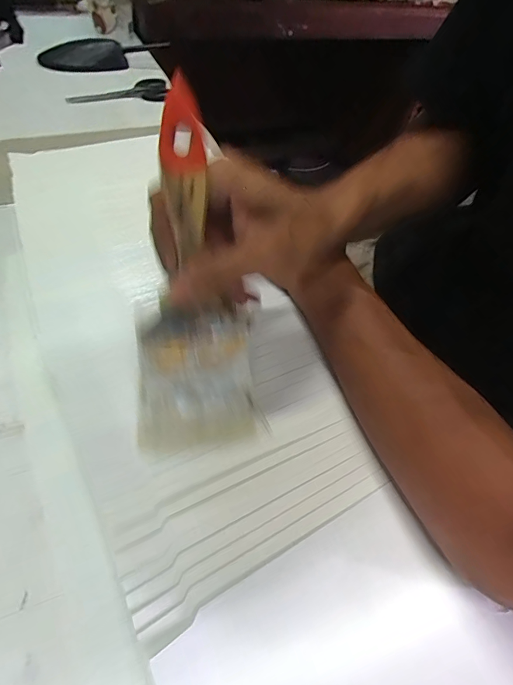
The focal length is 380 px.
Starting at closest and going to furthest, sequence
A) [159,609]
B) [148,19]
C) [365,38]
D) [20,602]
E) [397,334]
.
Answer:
[159,609] → [20,602] → [397,334] → [148,19] → [365,38]

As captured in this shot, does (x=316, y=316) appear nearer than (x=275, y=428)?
No

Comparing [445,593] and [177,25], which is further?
[177,25]

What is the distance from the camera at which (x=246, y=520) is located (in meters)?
0.227

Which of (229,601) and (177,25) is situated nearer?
(229,601)

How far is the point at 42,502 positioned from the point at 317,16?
3.258 ft

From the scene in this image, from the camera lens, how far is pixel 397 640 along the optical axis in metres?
0.211

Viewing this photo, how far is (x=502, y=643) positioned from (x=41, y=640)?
0.844 feet

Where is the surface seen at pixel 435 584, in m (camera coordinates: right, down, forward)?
(0.109, 0.147, 0.231)

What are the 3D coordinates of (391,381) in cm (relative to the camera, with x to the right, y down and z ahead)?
(9.1, 2.7, 25.7)

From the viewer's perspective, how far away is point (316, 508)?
0.240m

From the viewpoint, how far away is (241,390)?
0.877 feet

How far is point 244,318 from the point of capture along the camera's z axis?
0.249m

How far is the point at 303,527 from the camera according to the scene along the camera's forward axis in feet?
0.757

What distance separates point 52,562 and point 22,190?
34.8 cm

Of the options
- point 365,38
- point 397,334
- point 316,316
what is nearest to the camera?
point 397,334

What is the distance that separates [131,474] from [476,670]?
8.85 inches

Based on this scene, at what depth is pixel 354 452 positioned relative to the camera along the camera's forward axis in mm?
270

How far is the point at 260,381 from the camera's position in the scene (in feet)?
0.957

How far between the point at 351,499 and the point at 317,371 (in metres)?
0.098

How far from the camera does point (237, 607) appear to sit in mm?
199

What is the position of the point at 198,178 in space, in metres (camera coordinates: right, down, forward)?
(-0.030, -0.086, 0.198)
